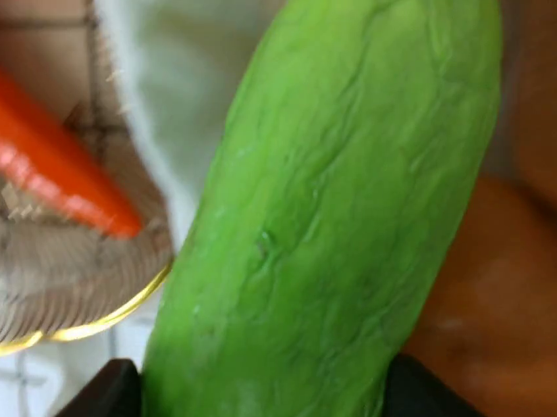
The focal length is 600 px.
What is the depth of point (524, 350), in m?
0.146
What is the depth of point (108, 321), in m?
0.241
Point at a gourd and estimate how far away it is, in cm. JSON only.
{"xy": [330, 248], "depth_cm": 8.8}
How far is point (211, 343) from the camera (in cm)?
9.2
